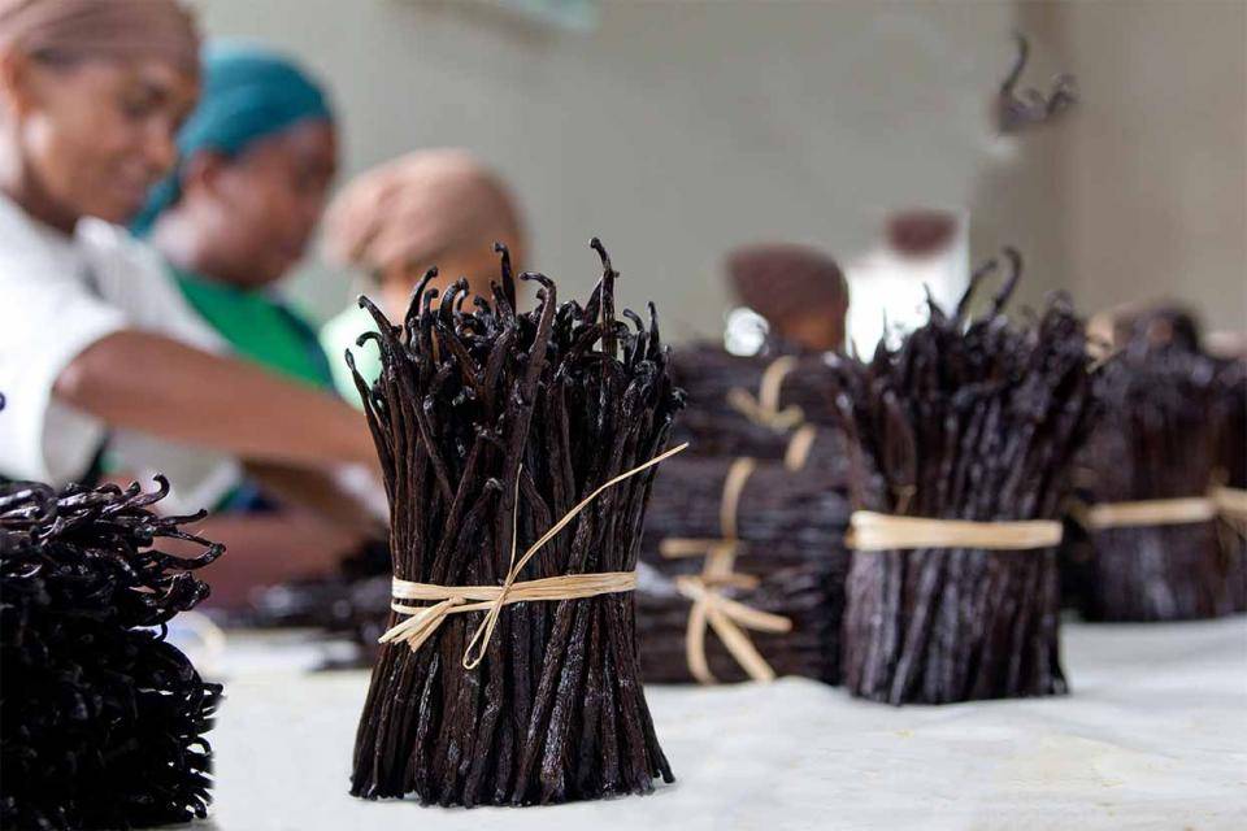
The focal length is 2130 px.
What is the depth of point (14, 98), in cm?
126.9
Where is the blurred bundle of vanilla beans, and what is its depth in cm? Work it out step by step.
Position in the image: (976, 475)
Edges: (937, 701), (1007, 249)
Size in pixels = √((1007 − 937)² + (701 − 249)²) = 457 px
Physical size ≈ 19.3 cm
Depth = focal length × physical size / size in pixels = 2130 × 19.3 / 457 = 90.0 cm
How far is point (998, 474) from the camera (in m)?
0.895
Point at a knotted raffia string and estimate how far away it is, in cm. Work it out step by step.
Position in the image: (508, 588)
Edges: (383, 643), (687, 446)
Size in pixels = √((687 − 383)² + (643 − 446)²) = 362 px
Physical size ≈ 11.9 cm
Depth = focal length × physical size / size in pixels = 2130 × 11.9 / 362 = 70.0 cm
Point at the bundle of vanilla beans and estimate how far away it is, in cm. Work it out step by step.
Position in the image: (457, 517)
Edges: (504, 252), (504, 801)
Size in pixels = 801 − 252 = 549 px
Physical size ≈ 18.1 cm
Depth = focal length × physical size / size in pixels = 2130 × 18.1 / 549 = 70.2 cm
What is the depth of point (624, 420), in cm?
70.2
